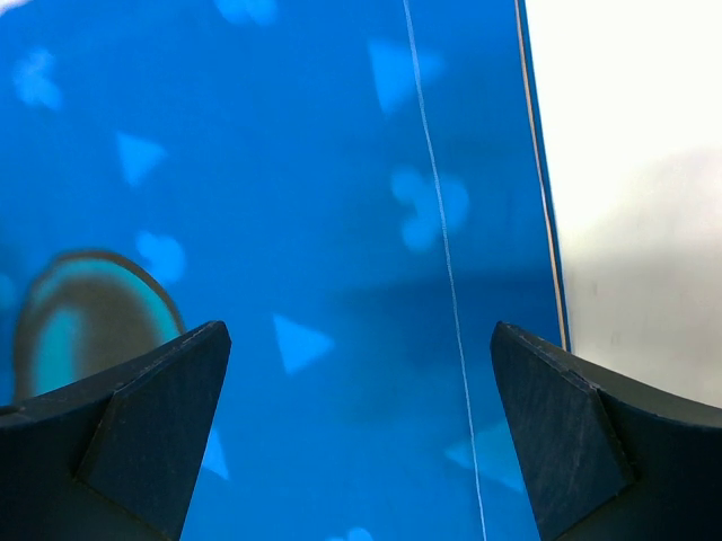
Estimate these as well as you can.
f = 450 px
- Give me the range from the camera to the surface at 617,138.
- Roughly 17.0 centimeters from the viewpoint.
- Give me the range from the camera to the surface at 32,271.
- Roughly 29.9 centimeters from the viewpoint.
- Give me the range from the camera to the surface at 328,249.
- Roughly 21.6 centimeters from the viewpoint.
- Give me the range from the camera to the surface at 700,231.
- Roughly 16.3 centimeters from the viewpoint.
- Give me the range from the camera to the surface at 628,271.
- Roughly 17.2 centimeters from the viewpoint.
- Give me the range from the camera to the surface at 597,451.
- Roughly 8.1 centimeters from the viewpoint.
